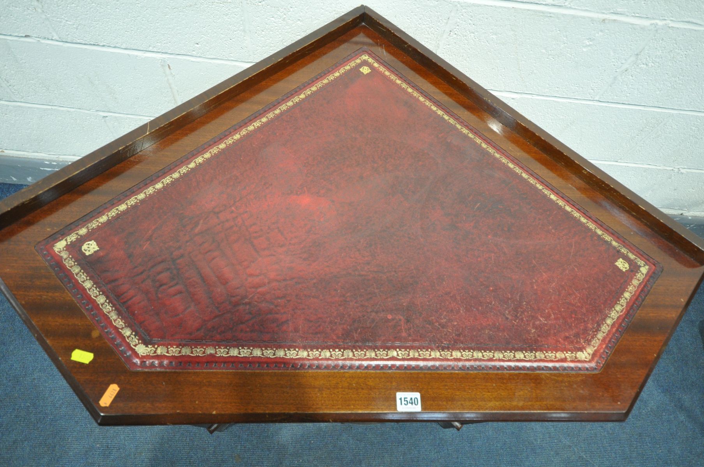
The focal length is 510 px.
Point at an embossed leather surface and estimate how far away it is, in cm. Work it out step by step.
Location: (353, 248)
Opposite edges: (41, 243), (657, 264)
Span in the image = sqrt((657 - 41)**2 + (264 - 243)**2) = 616 px
True span ~ 77.0 cm
Distance = focal length * true span / span in the image = 510 * 77.0 / 616 = 63.8 cm
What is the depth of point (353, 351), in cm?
58.2
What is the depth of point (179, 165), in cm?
67.4
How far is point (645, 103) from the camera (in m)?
0.930
